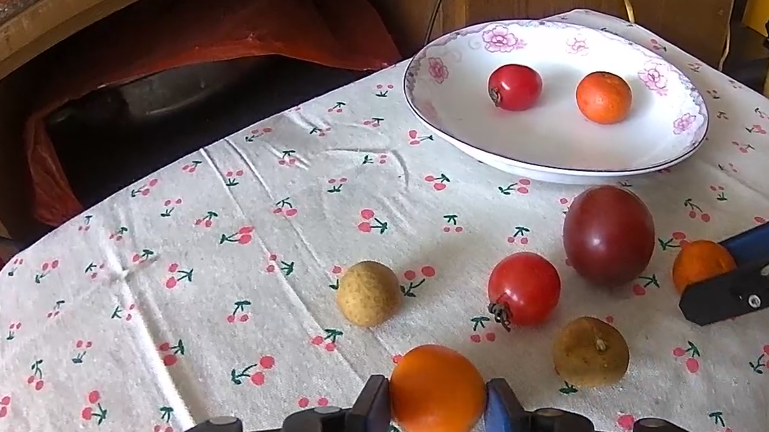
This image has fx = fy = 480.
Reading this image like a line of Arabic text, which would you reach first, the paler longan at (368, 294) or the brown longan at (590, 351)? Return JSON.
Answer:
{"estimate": "the brown longan"}
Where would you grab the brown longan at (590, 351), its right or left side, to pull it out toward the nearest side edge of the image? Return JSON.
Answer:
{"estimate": "right"}
